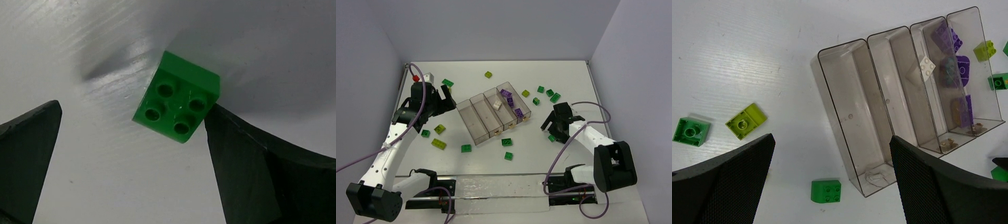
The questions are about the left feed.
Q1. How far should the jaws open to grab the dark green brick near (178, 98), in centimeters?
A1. 3.2 centimeters

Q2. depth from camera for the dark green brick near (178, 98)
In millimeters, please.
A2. 132 millimeters

